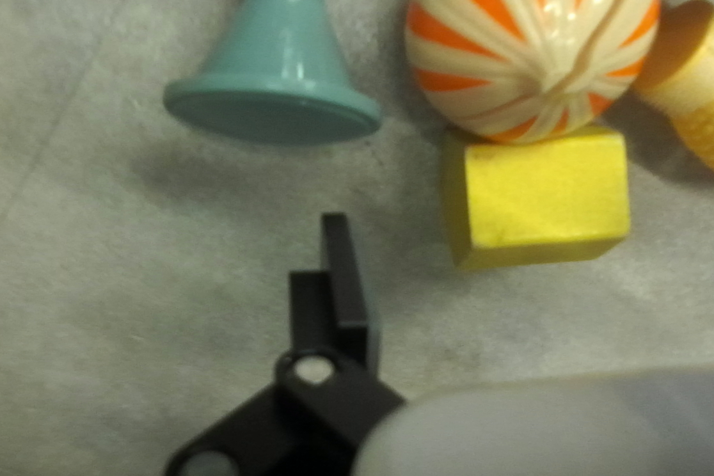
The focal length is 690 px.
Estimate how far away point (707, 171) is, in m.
0.205
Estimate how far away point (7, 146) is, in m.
0.195
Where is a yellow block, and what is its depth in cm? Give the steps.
Location: (542, 208)
Opposite edges: (442, 201), (627, 190)
Size in pixels = √((627 − 442)² + (201 − 190)²) = 185 px
True size ≈ 4.7 cm
Depth = focal length × true size ÷ size in pixels = 690 × 4.7 ÷ 185 = 17.5 cm
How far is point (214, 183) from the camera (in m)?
0.204
